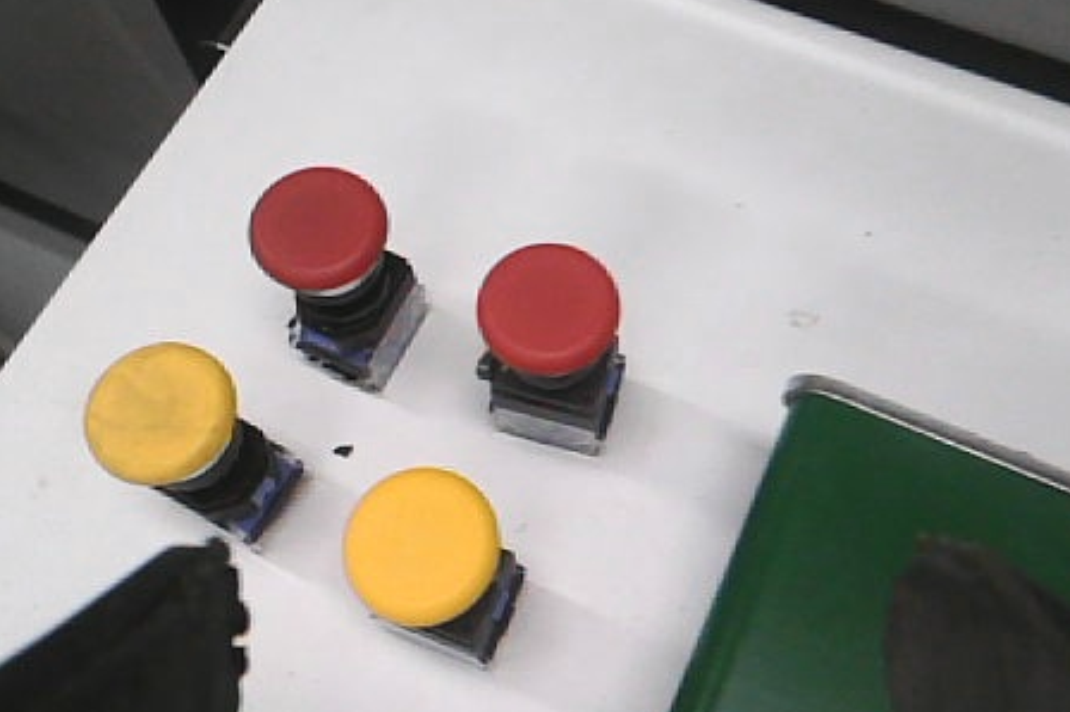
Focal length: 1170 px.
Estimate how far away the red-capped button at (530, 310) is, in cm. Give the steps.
Actual span: about 3.8 cm
Endpoints: (478, 310), (619, 310)
Apparent span = 619 - 478 = 141 px
Depth = focal length * actual span / apparent span = 1170 * 3.8 / 141 = 31.5 cm
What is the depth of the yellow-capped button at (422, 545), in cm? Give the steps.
Actual span: about 3.8 cm
Endpoints: (366, 602), (477, 491)
Apparent span = sqrt((477 - 366)^2 + (602 - 491)^2) = 157 px
Depth = focal length * actual span / apparent span = 1170 * 3.8 / 157 = 28.3 cm
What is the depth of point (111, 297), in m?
0.403
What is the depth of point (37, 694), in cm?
8.0
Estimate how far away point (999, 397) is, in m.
0.388
